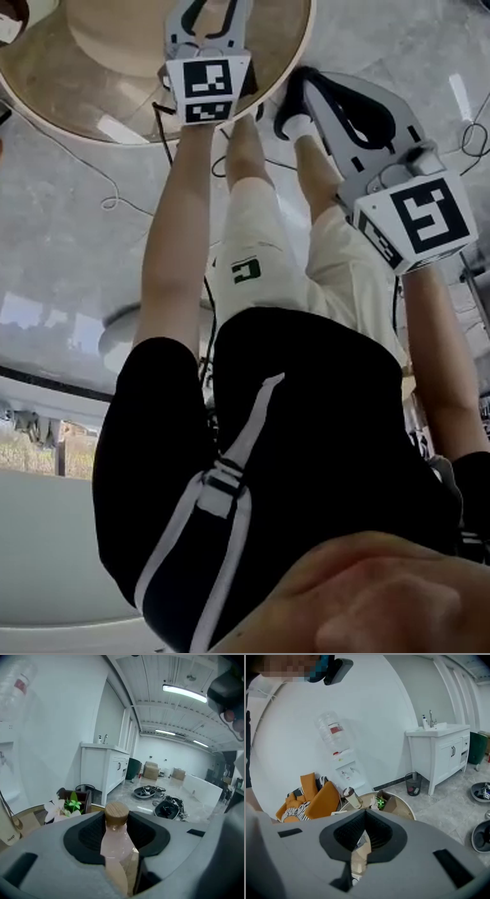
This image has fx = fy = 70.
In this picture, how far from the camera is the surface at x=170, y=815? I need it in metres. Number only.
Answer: 0.92
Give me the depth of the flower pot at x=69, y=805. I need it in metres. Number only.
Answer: 0.13
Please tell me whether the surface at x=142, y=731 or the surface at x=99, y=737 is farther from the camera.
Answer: surface at x=142, y=731
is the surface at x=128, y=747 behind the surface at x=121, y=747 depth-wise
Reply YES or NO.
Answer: YES
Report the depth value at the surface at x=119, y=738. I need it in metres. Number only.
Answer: 2.44
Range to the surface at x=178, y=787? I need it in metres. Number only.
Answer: 2.61
